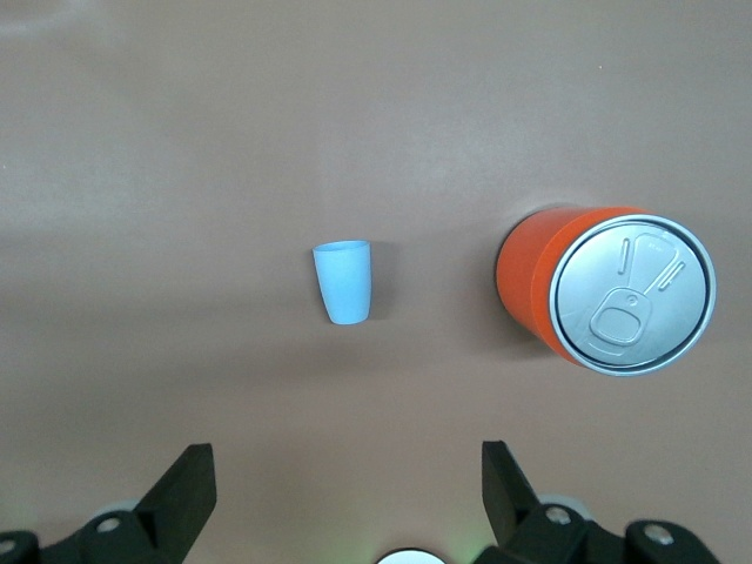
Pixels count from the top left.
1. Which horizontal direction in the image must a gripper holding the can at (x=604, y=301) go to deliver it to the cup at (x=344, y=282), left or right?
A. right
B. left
B
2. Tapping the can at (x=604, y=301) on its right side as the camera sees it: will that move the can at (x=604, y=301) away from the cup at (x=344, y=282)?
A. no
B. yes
A
